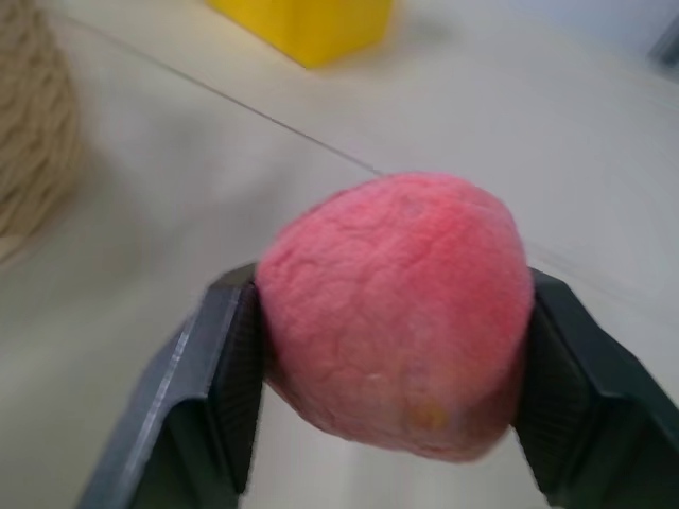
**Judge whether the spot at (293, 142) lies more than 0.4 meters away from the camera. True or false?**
false

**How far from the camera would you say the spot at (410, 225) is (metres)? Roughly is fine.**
0.07 meters

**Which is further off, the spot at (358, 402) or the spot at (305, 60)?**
the spot at (305, 60)

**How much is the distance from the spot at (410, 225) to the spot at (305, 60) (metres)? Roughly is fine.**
0.28 meters

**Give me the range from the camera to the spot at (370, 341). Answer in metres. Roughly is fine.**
0.07 meters

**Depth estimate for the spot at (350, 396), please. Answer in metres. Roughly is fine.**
0.07 meters

